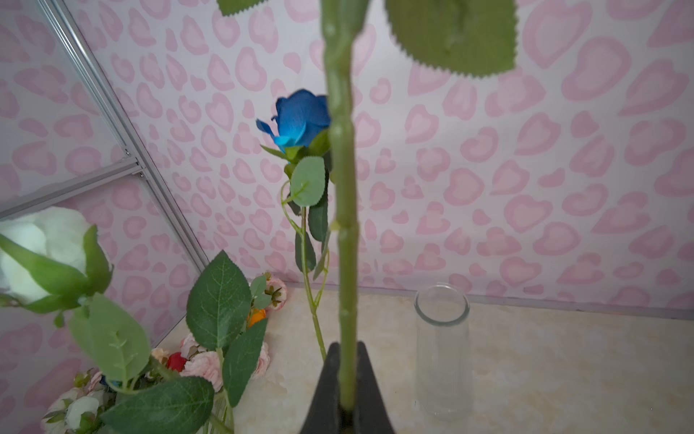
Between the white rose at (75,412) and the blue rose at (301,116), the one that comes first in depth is the blue rose.
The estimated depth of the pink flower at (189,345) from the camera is 50.0 cm.
